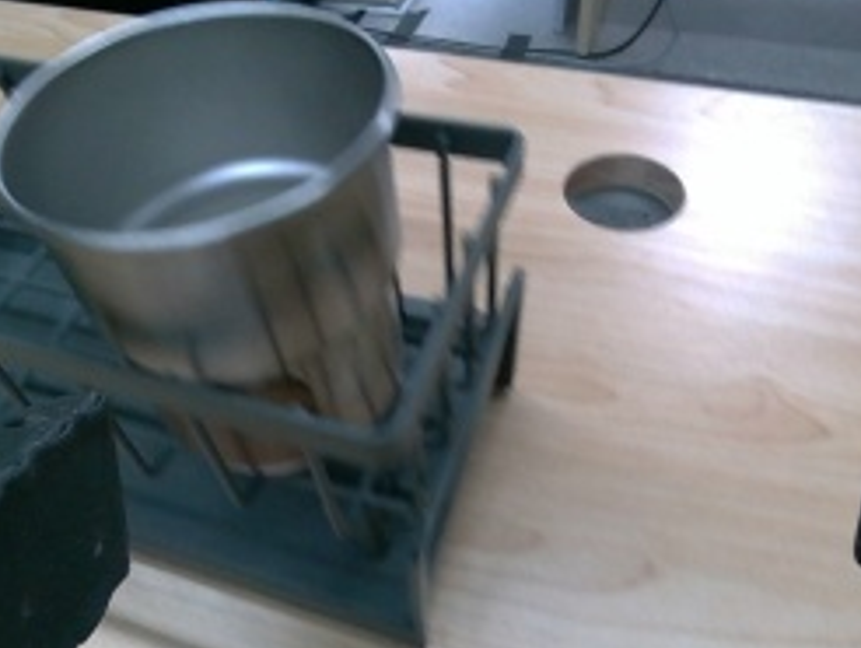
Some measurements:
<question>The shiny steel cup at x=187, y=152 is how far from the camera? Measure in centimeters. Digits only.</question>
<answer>18.5</answer>
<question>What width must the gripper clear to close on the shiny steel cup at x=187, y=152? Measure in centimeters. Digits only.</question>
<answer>6.7</answer>
